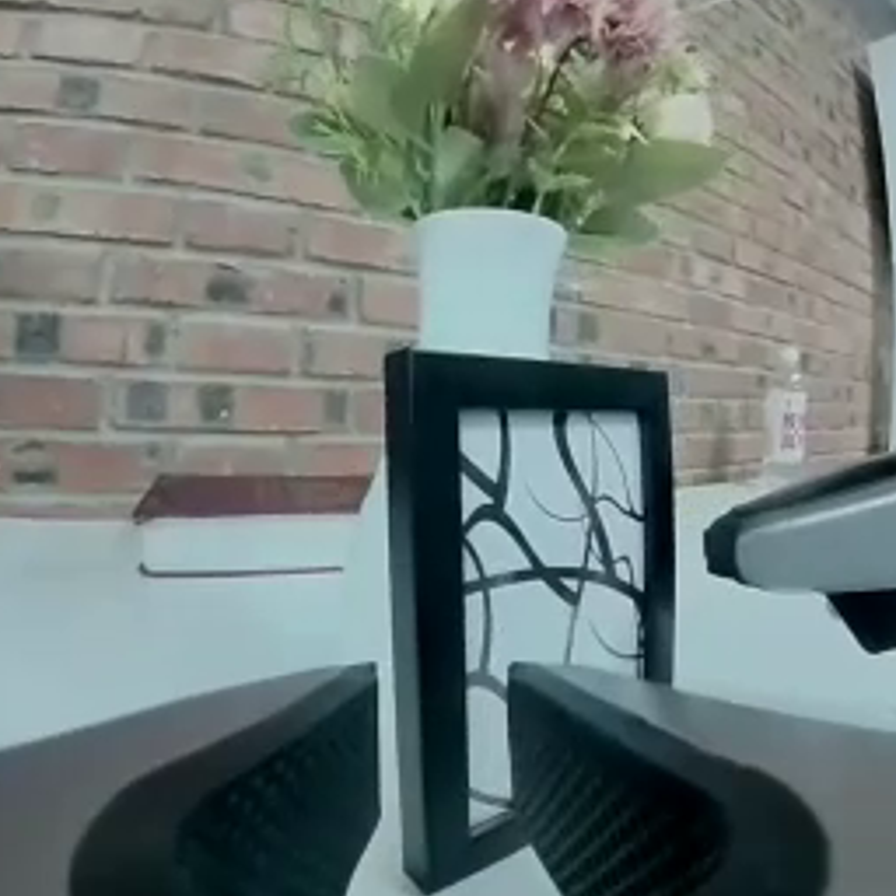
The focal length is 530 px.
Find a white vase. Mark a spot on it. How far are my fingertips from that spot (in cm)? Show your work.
Where the fingertips would meet: pixel (488, 629), depth ~ 11.0 cm
White vase: pixel (484, 278), depth ~ 17.4 cm
Forward = object depth - fingertip depth = 17.4 - 11.0 = 6.4 cm
Right of the fingertips ~ 0.3 cm
Down from the fingertips ~ -9.0 cm
Straight-line distance = sqrt(forward**2 + right**2 + down**2) = sqrt(6.4**2 + 0.3**2 + (-9.0)**2) = 11.0 cm
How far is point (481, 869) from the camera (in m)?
0.126
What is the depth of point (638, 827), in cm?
6.0
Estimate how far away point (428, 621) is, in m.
0.126
